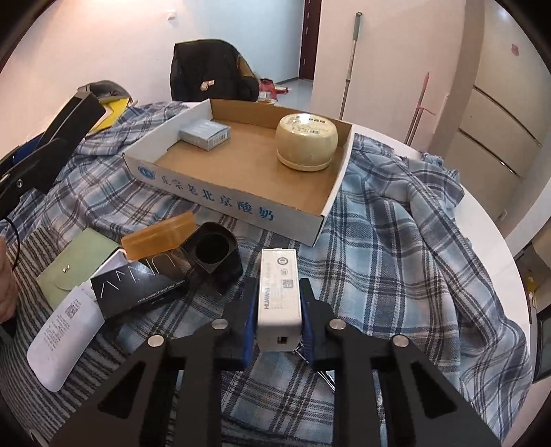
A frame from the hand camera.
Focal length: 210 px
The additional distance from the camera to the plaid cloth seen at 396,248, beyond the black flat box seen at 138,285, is 62 millimetres.
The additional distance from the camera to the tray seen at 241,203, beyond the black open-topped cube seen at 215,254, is 28 millimetres.
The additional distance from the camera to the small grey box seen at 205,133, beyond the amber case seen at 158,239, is 123 millimetres.
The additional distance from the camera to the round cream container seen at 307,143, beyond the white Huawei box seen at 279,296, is 108 millimetres.
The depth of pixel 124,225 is 168 millimetres.
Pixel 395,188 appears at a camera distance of 205 millimetres.
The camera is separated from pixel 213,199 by 180 millimetres.
